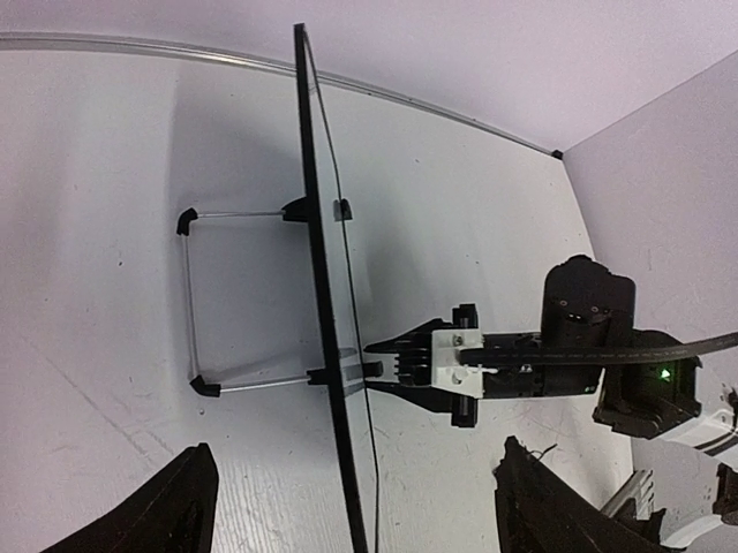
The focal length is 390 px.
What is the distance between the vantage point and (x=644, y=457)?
2.012 feet

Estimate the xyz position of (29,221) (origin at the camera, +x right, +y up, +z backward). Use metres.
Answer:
(-0.279, 0.041, -0.249)

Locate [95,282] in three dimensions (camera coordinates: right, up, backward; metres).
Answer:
(-0.214, -0.011, -0.270)

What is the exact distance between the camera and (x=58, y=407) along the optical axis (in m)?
0.225

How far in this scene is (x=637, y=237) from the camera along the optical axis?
0.670m

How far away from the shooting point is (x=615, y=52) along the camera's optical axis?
0.473 meters

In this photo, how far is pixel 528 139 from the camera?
73.9 centimetres

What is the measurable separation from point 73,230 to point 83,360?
10.8cm

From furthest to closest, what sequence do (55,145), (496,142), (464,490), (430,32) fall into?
(496,142) → (430,32) → (464,490) → (55,145)

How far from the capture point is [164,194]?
323 millimetres

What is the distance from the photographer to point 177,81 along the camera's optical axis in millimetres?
361

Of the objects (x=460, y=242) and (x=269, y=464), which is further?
(x=460, y=242)

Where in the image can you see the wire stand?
(188, 305)

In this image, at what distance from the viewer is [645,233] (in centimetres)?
65.3

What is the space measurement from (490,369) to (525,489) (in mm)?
227

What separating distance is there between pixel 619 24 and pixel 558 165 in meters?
0.383

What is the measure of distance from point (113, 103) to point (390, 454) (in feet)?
1.470

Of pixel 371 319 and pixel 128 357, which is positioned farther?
pixel 371 319
